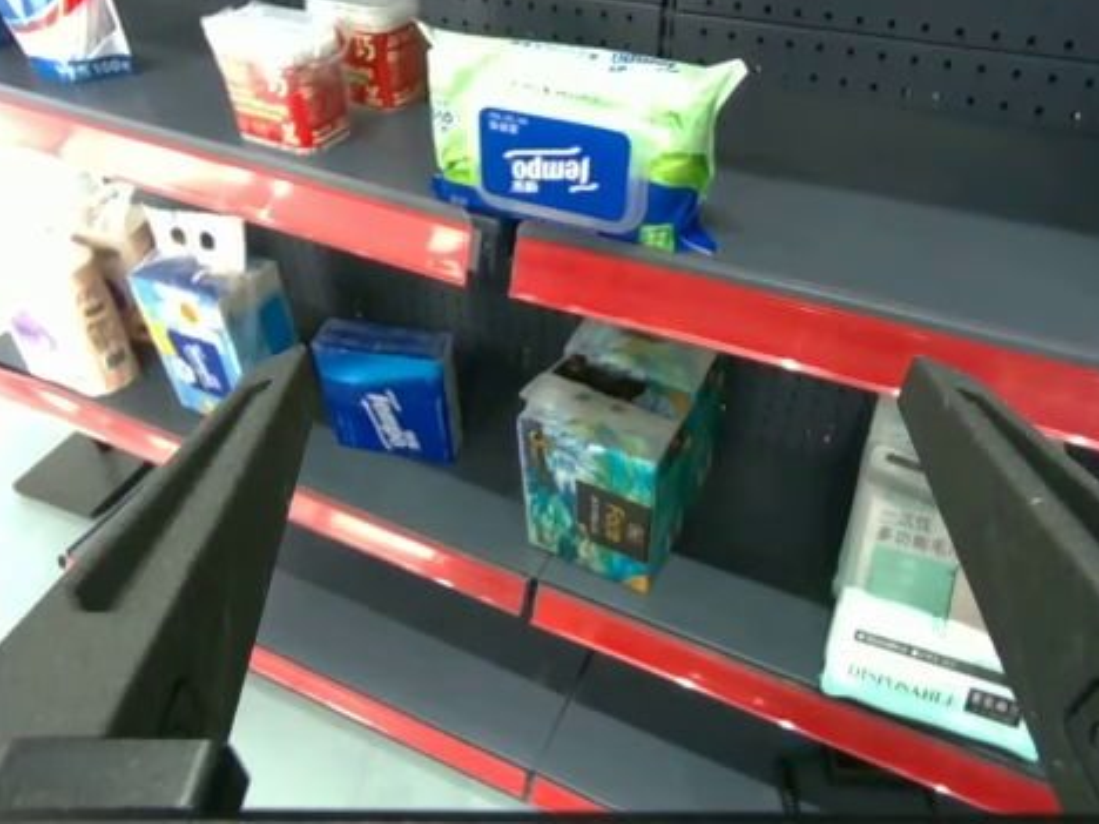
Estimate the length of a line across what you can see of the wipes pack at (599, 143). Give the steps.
Real size ≈ 16.9 cm
Edge pixels: (436, 126), (711, 156)
Apparent size = √((711 - 436)² + (156 - 126)²) = 277 px
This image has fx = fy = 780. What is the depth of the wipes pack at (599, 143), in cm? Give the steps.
Distance = focal length × real size / apparent size = 780 × 16.9 / 277 = 47.6 cm
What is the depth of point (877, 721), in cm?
65.7
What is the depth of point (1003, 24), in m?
0.57
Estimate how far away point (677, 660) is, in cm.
72.9
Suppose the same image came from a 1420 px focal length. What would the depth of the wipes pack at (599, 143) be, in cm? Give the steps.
Distance = focal length × real size / apparent size = 1420 × 16.9 / 277 = 86.6 cm
